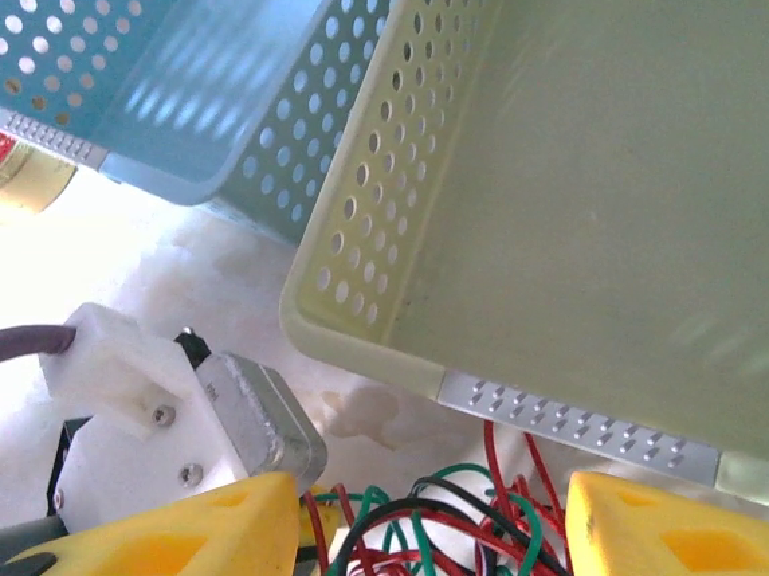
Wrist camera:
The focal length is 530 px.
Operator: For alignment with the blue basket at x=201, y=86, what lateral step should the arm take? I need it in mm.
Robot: 147 mm left, approximately.
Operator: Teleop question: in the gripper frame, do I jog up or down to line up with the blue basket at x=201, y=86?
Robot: It's up in the gripper's frame.
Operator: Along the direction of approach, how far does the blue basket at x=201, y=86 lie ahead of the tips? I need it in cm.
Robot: Roughly 29.8 cm.
